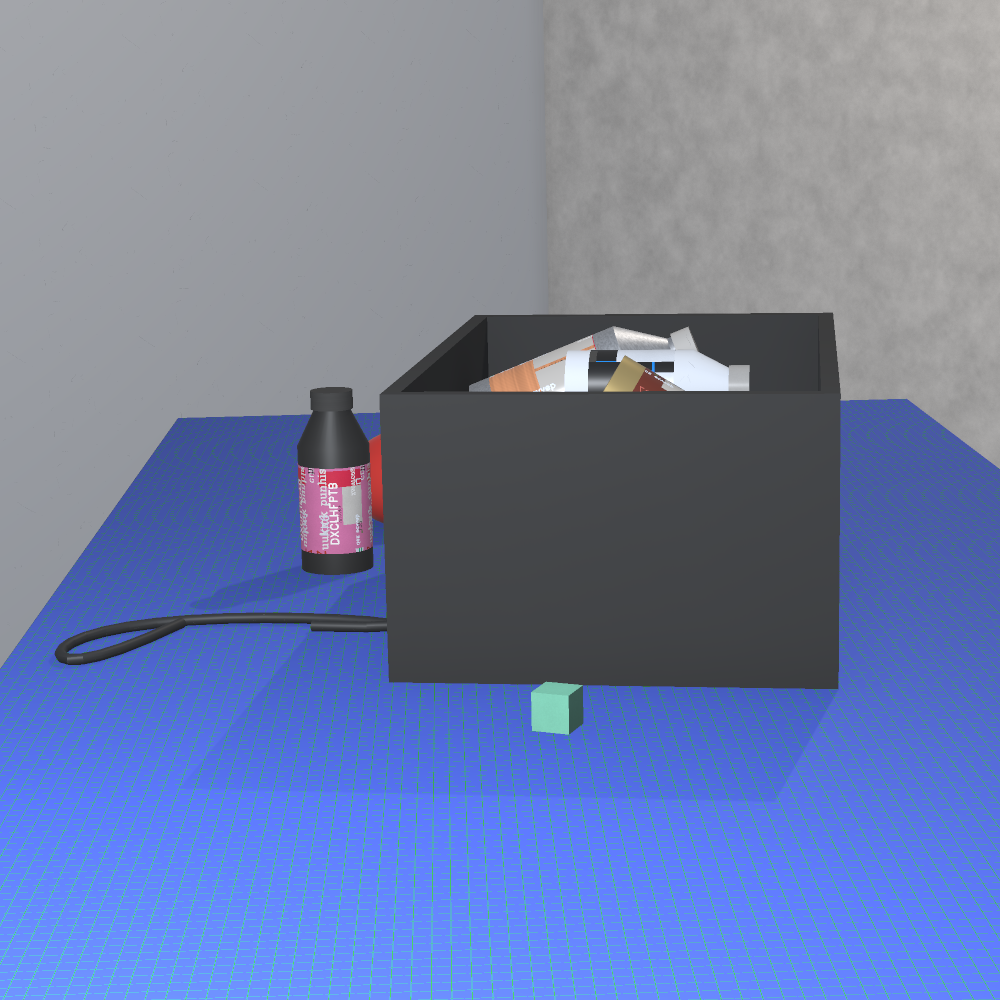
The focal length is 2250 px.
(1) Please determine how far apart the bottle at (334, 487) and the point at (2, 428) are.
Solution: 253 centimeters
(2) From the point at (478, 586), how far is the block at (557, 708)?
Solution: 12 centimeters
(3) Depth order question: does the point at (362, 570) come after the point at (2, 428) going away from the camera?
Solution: no
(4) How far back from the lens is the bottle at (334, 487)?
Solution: 158 centimeters
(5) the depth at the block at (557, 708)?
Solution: 121 centimeters
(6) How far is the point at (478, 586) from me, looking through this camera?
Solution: 130 centimeters
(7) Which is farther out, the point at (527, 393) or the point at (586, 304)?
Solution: the point at (586, 304)
